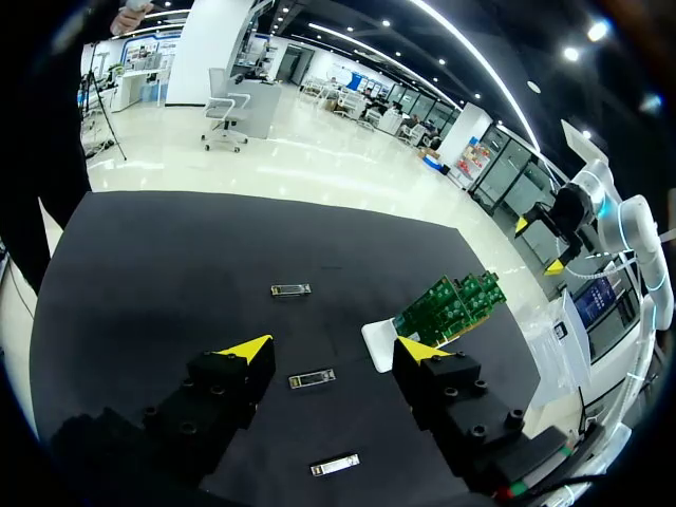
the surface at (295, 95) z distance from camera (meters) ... 4.8
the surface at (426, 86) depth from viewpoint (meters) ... 4.4
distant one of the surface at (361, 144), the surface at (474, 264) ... surface at (361, 144)
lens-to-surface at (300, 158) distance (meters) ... 2.5
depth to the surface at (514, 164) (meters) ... 3.9
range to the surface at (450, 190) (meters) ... 4.4
